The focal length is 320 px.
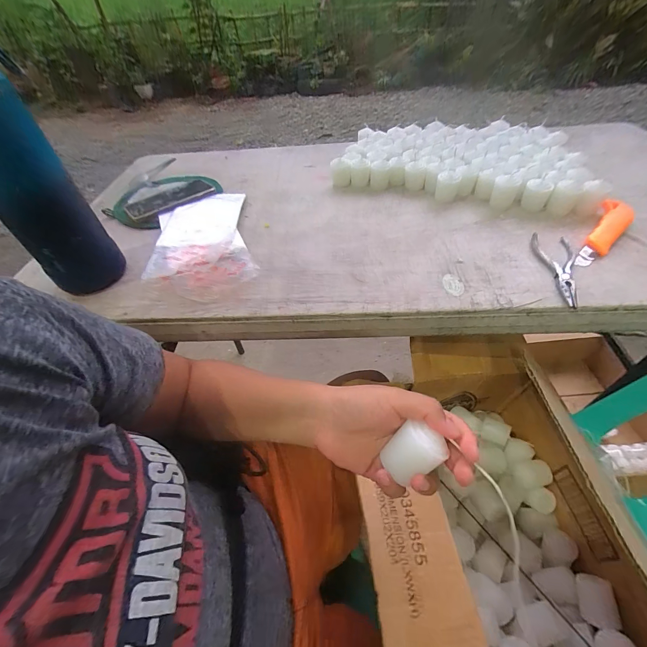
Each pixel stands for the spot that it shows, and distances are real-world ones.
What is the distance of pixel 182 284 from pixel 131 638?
0.350 metres

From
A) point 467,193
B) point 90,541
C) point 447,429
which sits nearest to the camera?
point 90,541

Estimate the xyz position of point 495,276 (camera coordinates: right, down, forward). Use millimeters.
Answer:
(233, -63, 429)

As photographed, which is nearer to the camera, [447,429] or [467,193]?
[447,429]

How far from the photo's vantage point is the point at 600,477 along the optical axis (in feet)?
1.249

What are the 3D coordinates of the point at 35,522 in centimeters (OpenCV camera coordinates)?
(-15.2, 10.5, 16.8)

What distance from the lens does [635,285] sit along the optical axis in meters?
0.405

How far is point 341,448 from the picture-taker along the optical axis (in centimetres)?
26.3

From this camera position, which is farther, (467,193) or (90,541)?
(467,193)

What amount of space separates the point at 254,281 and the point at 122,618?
0.342 m

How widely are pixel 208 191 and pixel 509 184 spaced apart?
0.542 m

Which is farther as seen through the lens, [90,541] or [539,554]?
[539,554]

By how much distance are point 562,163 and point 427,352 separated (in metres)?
0.425

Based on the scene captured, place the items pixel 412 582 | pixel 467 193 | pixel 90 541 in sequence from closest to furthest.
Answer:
pixel 90 541
pixel 412 582
pixel 467 193

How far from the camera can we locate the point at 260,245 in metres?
0.500

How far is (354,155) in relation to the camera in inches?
24.37

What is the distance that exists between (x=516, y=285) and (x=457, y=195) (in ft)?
0.765

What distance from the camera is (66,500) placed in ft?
0.605

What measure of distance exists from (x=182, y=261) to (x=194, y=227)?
0.094 meters

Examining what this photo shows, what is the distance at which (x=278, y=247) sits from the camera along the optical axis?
1.613 feet

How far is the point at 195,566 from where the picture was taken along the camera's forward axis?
251mm

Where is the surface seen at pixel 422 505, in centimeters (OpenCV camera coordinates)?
(11.1, 20.4, 35.7)

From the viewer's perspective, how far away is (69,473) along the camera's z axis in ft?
0.621
